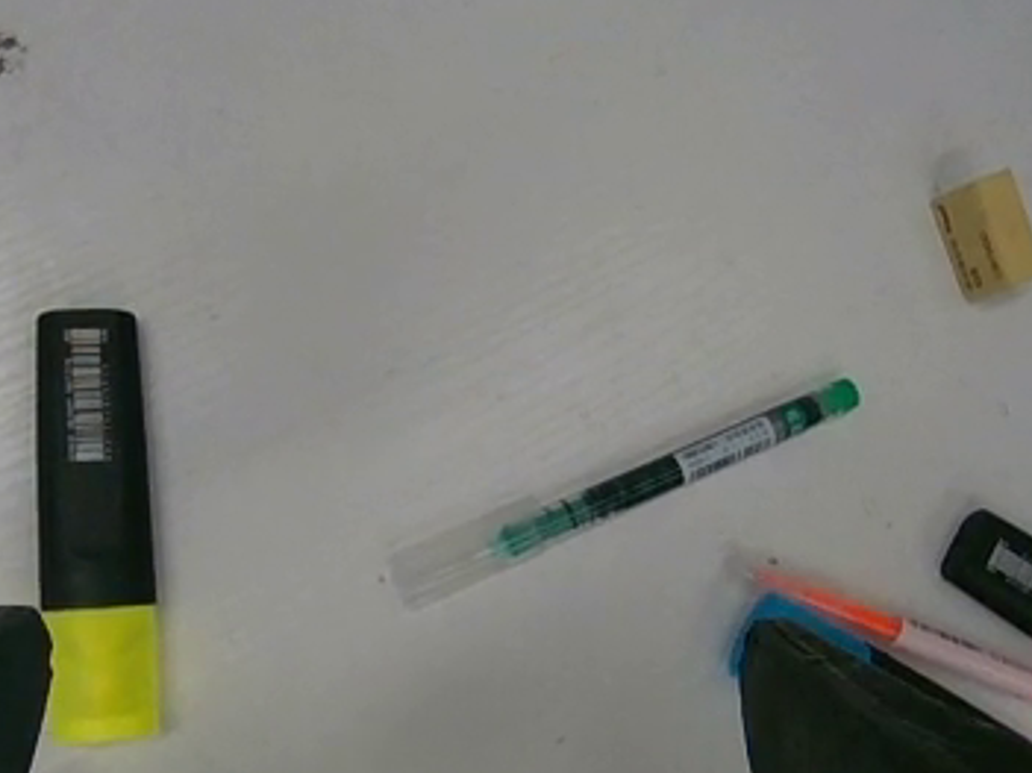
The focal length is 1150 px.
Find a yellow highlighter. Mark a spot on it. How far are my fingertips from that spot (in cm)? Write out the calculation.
Where the fingertips would meet: at (386, 637), depth ≈ 14.9 cm
Yellow highlighter: at (92, 415), depth ≈ 27.5 cm
Ahead = object depth - fingertip depth = 27.5 - 14.9 = 12.6 cm
Right of the fingertips ≈ -7.5 cm
Down from the fingertips ≈ -3.9 cm
Distance = sqrt(ahead^2 + right^2 + down^2) = sqrt(12.6^2 + (-7.5)^2 + (-3.9)^2) = 15.2 cm
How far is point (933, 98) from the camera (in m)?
0.337
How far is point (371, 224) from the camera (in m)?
0.303
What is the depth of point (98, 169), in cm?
28.9
